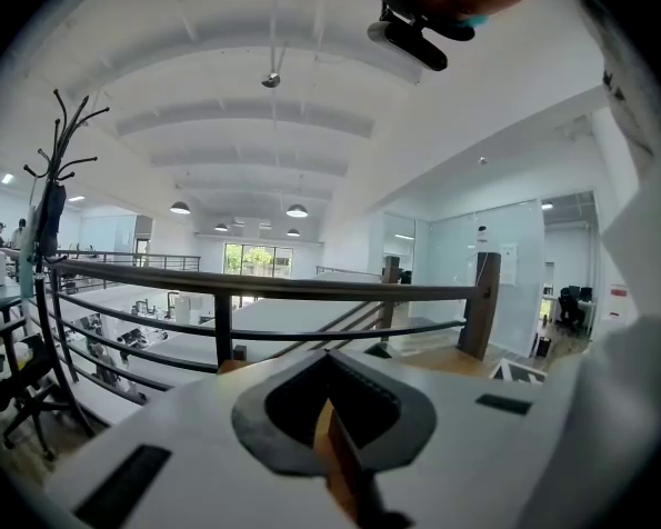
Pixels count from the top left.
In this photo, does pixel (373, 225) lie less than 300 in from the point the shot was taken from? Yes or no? Yes
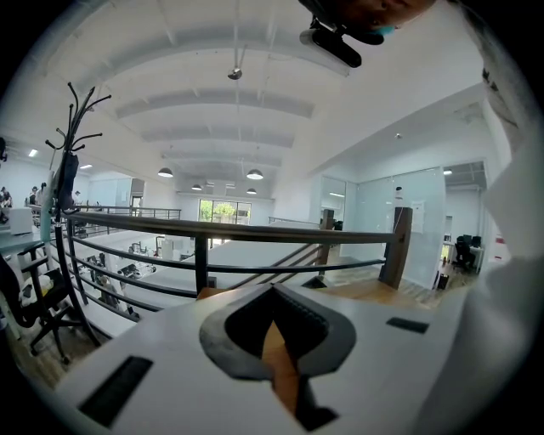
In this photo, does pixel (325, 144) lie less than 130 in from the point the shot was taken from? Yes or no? Yes
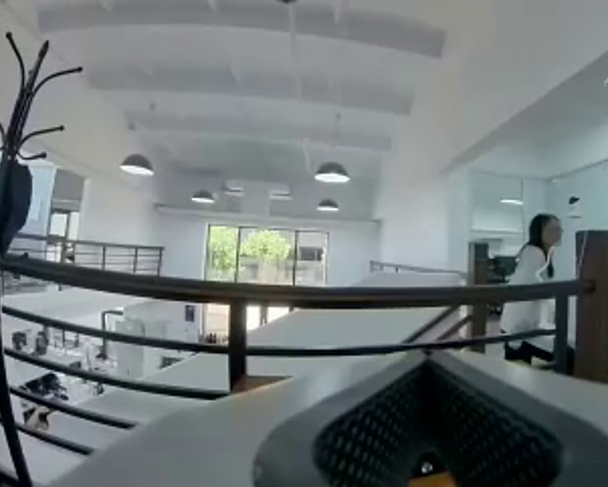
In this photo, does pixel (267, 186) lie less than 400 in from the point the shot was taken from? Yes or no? Yes
